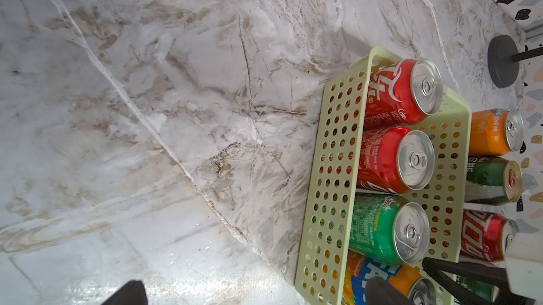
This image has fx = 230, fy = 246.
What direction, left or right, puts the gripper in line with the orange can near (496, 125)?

Right

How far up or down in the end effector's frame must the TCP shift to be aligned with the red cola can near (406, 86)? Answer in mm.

Up: 49mm

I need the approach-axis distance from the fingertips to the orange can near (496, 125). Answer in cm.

23.3cm

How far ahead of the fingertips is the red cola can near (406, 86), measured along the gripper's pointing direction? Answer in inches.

6.6in

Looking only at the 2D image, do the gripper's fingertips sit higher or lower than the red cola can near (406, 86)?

Lower

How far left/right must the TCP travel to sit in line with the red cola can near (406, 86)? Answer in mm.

Right: 149mm

